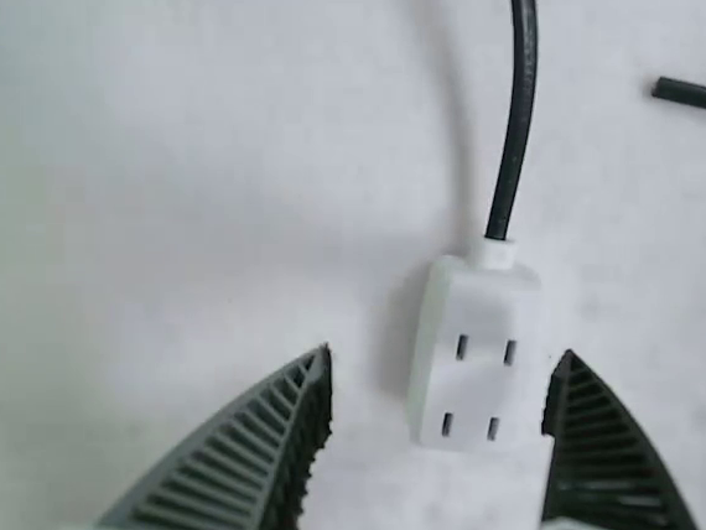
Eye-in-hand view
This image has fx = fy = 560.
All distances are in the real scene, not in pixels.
The distance of pixel (621, 191) from pixel (671, 305) is about 35 mm.
The white outlet socket located at (473, 363) has a depth from the camera of 137 mm.
The Euclidean distance from the white outlet socket located at (473, 363) to pixel (211, 492) measures 74 mm.
The depth at pixel (47, 322) is 163 mm.
The extra depth of pixel (671, 305) over pixel (258, 504) is 65 mm.
Depth-wise, of pixel (475, 495) and pixel (621, 191), the nearer is pixel (621, 191).
